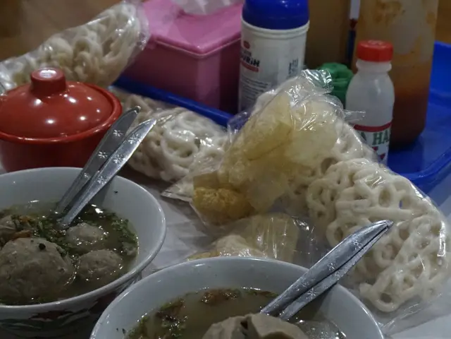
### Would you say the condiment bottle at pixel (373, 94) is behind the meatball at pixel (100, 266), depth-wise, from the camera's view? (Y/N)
Y

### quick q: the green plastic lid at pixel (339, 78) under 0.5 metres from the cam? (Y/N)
N

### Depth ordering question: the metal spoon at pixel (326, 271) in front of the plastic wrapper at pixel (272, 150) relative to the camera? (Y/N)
Y

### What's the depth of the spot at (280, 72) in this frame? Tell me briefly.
The distance from the camera to the spot at (280, 72) is 100.4 centimetres.

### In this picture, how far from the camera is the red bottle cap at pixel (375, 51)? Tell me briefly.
The range from the camera to the red bottle cap at pixel (375, 51) is 91.4 centimetres.

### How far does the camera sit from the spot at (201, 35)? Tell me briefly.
Along the camera's viewing axis, the spot at (201, 35) is 105.9 centimetres out.

